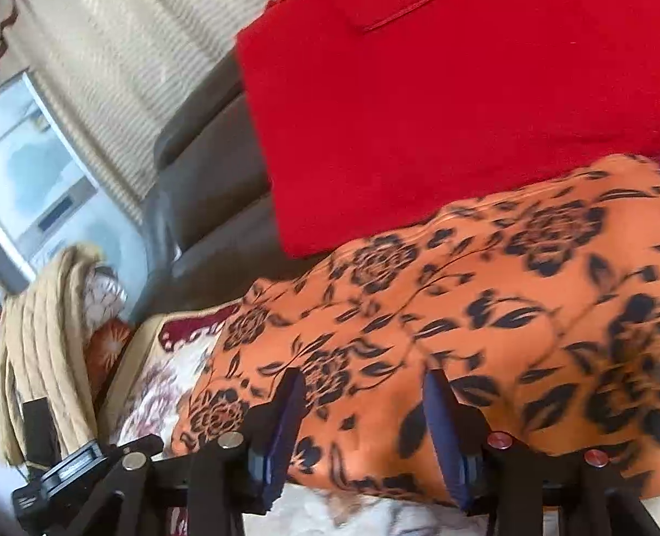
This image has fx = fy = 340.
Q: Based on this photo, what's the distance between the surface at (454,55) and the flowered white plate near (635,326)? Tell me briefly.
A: I can't spot any flowered white plate.
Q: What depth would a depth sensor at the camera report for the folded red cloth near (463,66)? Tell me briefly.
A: Maybe 32cm.
